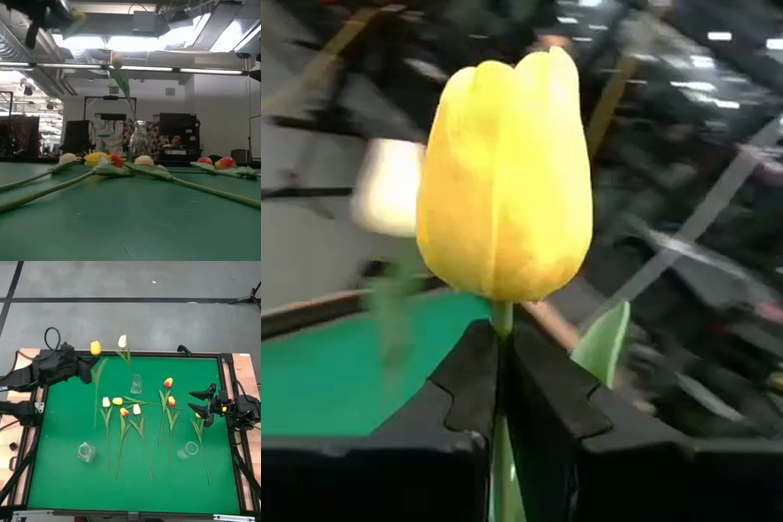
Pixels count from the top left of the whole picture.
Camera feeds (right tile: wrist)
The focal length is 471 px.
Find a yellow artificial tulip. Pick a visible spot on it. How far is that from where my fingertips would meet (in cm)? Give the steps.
Where the fingertips would meet: at (499, 348), depth ~ 11.0 cm
Yellow artificial tulip: at (508, 174), depth ~ 8.4 cm
Forward = object depth - fingertip depth = 8.4 - 11.0 = -2.6 cm
Right of the fingertips ~ -0.1 cm
Down from the fingertips ~ -3.5 cm
Total distance = sqrt(forward**2 + right**2 + down**2) = sqrt((-2.6)**2 + (-0.1)**2 + (-3.5)**2) = 4.4 cm
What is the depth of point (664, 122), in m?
3.219
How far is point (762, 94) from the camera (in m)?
2.964
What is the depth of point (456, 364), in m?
0.082
